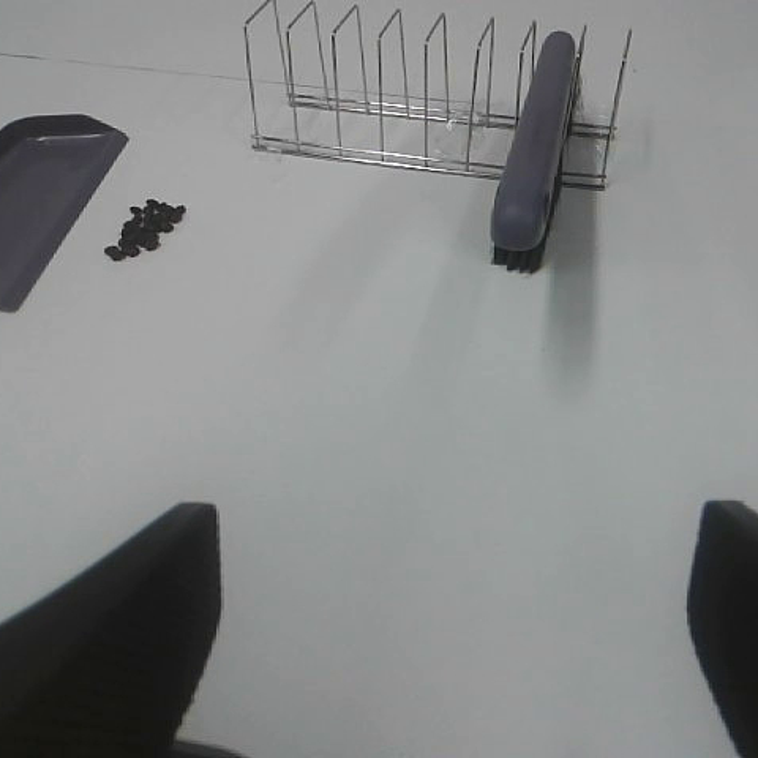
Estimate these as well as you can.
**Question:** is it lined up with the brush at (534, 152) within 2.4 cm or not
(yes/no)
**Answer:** no

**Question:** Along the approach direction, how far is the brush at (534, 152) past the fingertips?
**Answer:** 0.355 m forward.

